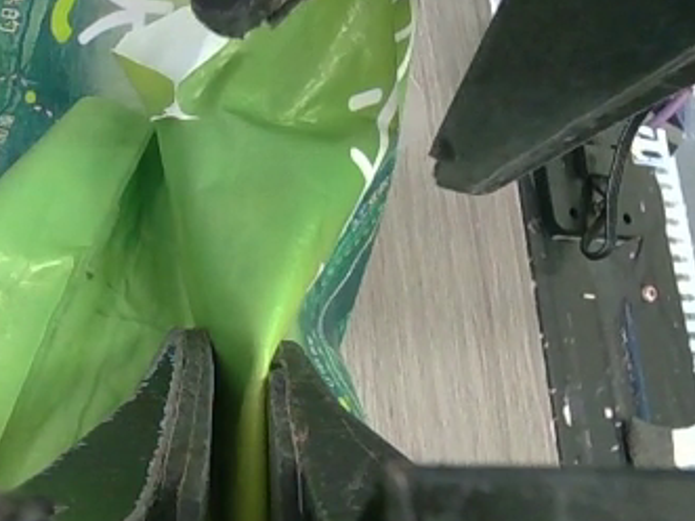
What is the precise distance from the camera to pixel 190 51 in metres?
0.147

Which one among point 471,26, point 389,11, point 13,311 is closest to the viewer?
point 13,311

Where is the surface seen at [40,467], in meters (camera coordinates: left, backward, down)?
(0.052, -0.135, 0.035)

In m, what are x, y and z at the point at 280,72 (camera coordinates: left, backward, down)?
(0.013, -0.151, -0.034)

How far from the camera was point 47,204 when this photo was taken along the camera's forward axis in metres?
0.149

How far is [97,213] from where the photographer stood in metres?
0.151

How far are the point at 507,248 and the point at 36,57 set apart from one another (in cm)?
29.4

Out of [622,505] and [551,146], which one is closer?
[622,505]

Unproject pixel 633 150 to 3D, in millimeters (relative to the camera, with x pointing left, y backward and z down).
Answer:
(-165, -501, -65)

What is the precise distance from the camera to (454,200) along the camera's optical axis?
0.416 m

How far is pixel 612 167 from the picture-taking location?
0.462m

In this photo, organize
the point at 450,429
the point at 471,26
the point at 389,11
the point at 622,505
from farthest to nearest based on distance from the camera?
the point at 471,26
the point at 450,429
the point at 389,11
the point at 622,505

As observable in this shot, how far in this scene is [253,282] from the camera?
0.129 meters

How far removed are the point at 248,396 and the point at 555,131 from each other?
0.073 meters

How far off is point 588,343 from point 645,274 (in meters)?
0.063

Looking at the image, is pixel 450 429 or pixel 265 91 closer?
pixel 265 91

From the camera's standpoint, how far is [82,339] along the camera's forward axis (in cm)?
14.6

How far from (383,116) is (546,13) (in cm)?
3.5

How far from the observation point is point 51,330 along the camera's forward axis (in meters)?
0.141

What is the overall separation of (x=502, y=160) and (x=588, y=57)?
0.075 ft

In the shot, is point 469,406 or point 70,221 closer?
point 70,221

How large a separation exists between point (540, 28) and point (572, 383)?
0.299 m

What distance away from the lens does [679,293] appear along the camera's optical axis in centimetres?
48.8
